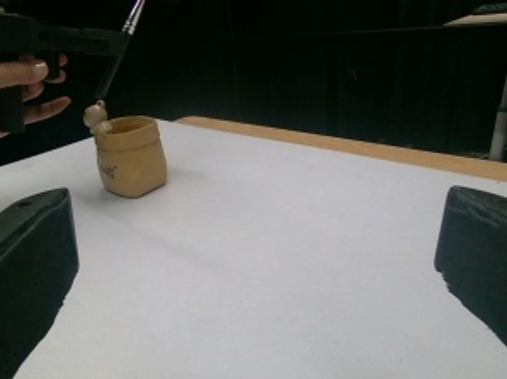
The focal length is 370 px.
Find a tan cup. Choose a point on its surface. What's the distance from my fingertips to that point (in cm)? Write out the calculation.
Where the fingertips would meet: at (251, 196), depth ≈ 11.2 cm
Tan cup: at (131, 157), depth ≈ 40.1 cm
Ahead = object depth - fingertip depth = 40.1 - 11.2 = 28.9 cm
Right of the fingertips ≈ -10.7 cm
Down from the fingertips ≈ -2.6 cm
Total distance = sqrt(ahead^2 + right^2 + down^2) = sqrt(28.9^2 + (-10.7)^2 + (-2.6)^2) = 30.9 cm
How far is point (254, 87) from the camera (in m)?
1.651
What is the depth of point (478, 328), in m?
0.209
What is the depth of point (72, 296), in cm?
27.4
